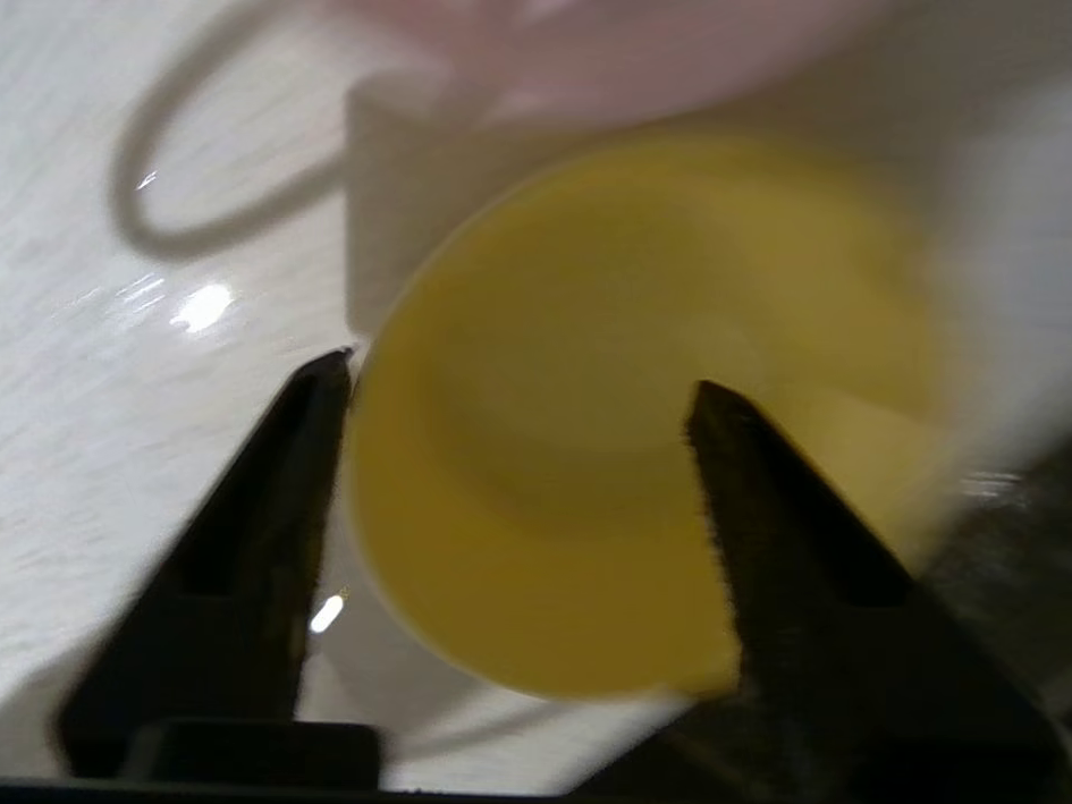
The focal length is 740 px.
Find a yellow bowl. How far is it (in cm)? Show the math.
Position in the image: (700, 256)
Opposite edges: (634, 141), (650, 689)
Size in pixels = sqrt((650 - 634)**2 + (689 - 141)**2) = 548 px
Actual size ~ 12.4 cm
Depth = focal length * actual size / size in pixels = 740 * 12.4 / 548 = 16.7 cm
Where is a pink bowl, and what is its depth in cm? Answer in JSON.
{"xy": [589, 60], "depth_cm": 15.9}
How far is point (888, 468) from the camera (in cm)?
18.4
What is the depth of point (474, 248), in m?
0.170
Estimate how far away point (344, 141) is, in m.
0.160
